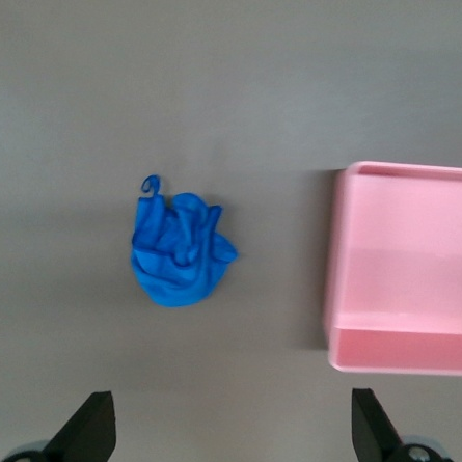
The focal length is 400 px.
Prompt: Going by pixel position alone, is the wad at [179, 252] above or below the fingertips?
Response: above

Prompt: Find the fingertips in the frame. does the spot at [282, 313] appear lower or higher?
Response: higher

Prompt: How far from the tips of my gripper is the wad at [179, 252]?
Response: approx. 35.3 centimetres

